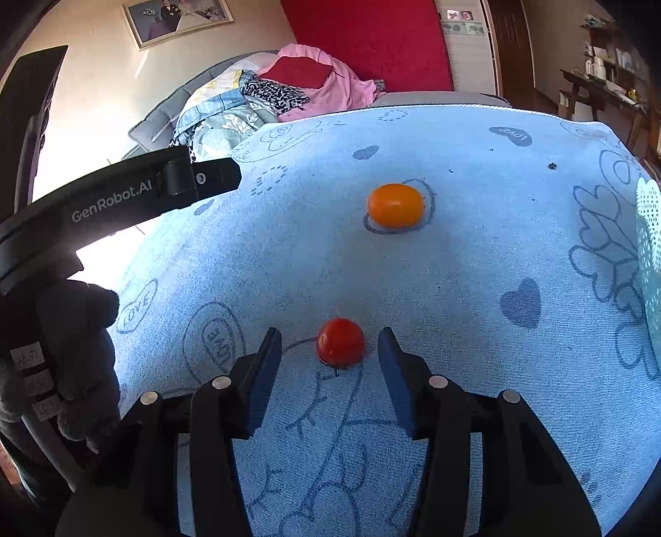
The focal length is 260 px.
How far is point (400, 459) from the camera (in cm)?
9.7
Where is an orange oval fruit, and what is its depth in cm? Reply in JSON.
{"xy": [395, 205], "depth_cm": 17.7}
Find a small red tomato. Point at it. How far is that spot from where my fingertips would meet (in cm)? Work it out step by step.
Where the fingertips would meet: pixel (329, 341), depth: about 12.9 cm
Small red tomato: pixel (340, 342), depth: about 12.8 cm
Ahead = object depth - fingertip depth = 12.8 - 12.9 = -0.1 cm
Right of the fingertips: about 0.5 cm
Down from the fingertips: about 0.0 cm
Total distance = sqrt(ahead^2 + right^2 + down^2) = sqrt((-0.1)^2 + 0.5^2 + 0.0^2) = 0.5 cm
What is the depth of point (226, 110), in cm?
90.1
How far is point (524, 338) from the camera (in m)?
0.111
